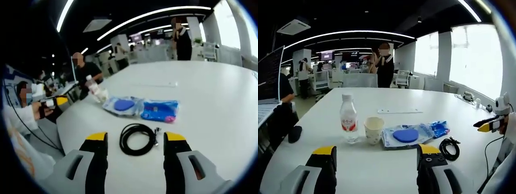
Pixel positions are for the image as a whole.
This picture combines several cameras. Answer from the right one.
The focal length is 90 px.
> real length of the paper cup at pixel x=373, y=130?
The physical length of the paper cup at pixel x=373, y=130 comes to roughly 9.4 cm.
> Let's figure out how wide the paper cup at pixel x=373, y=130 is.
The real width of the paper cup at pixel x=373, y=130 is roughly 5.2 cm.
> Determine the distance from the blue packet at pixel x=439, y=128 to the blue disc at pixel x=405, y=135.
The distance from the blue packet at pixel x=439, y=128 to the blue disc at pixel x=405, y=135 is 19.7 cm.
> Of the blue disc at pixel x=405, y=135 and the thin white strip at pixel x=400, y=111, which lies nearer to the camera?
Checking the blue disc at pixel x=405, y=135 against the thin white strip at pixel x=400, y=111, the one with less depth is the blue disc.
